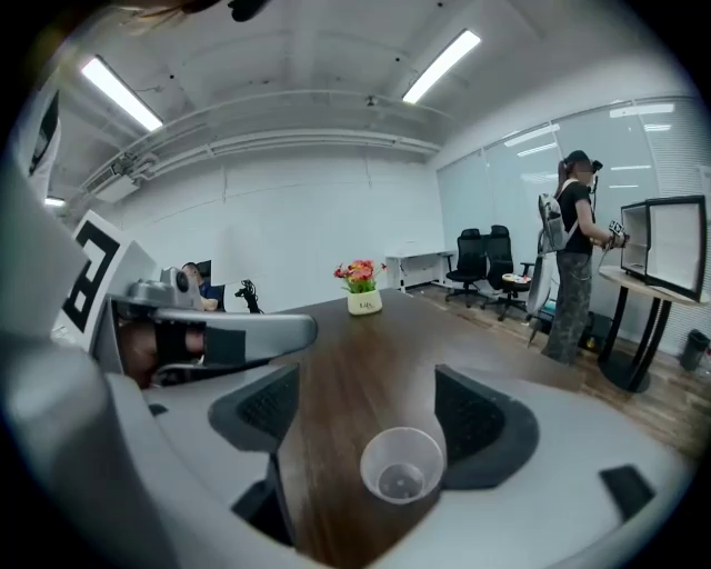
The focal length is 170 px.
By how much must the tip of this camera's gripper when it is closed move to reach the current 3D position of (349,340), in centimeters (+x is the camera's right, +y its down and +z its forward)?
(-3.4, 9.2, 31.6)

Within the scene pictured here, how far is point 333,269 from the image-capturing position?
273.9 centimetres

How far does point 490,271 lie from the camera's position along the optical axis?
6.016 ft

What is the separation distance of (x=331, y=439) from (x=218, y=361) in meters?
0.199

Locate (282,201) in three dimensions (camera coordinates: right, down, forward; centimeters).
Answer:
(-129.1, -130.9, 229.8)

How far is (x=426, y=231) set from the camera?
9.977 feet

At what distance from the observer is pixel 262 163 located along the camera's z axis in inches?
81.83

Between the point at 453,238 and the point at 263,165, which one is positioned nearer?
the point at 263,165

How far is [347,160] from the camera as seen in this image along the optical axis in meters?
2.482

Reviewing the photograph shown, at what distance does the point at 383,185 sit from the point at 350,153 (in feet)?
2.670

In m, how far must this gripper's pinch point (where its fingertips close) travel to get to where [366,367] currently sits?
0.240

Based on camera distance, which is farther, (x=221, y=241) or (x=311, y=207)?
(x=311, y=207)

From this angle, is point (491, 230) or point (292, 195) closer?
point (491, 230)

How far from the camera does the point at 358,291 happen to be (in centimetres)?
58.2

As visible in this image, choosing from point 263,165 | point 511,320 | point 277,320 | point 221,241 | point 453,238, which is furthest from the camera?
point 453,238

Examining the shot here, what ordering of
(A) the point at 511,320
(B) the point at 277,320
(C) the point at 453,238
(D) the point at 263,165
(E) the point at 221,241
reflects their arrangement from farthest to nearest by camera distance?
(C) the point at 453,238
(D) the point at 263,165
(A) the point at 511,320
(E) the point at 221,241
(B) the point at 277,320

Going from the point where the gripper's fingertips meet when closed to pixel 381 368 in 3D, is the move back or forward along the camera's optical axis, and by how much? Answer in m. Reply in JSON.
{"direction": "forward", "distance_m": 0.203}

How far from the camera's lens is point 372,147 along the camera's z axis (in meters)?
2.564

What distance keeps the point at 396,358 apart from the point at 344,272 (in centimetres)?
33.6

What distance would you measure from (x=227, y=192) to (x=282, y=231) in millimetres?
1149

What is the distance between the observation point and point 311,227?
2.506 meters

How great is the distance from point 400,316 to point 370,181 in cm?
286.4

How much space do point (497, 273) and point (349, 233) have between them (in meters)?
2.238

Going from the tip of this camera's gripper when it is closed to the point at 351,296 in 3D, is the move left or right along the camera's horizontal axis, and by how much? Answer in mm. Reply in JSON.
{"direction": "left", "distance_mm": 41}

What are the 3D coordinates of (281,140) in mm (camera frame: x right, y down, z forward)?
(-1153, -1997, 1731)

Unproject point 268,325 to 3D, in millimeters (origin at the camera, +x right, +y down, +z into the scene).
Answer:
(-62, 26, 97)

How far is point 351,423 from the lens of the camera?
19.8 centimetres
